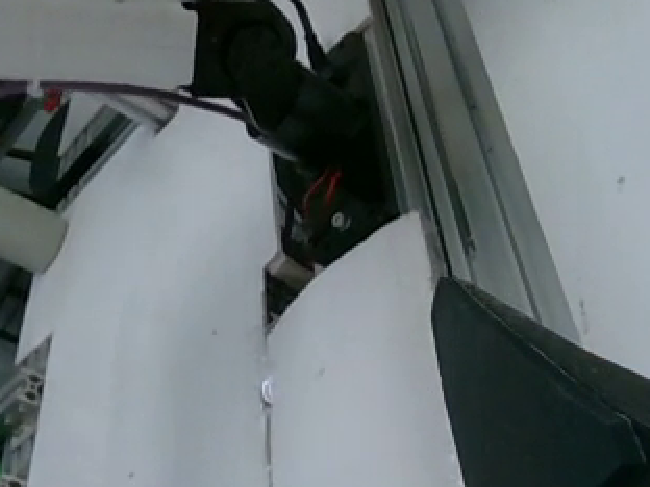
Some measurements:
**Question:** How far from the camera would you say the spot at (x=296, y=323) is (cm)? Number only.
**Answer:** 54.0

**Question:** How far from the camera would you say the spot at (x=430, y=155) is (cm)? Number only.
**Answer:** 52.4

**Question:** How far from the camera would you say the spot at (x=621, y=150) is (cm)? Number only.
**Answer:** 40.7

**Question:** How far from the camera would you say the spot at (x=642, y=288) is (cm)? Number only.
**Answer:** 36.8

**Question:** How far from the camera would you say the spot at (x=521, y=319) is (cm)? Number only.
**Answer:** 12.1

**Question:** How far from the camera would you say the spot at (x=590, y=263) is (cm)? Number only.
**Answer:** 39.5

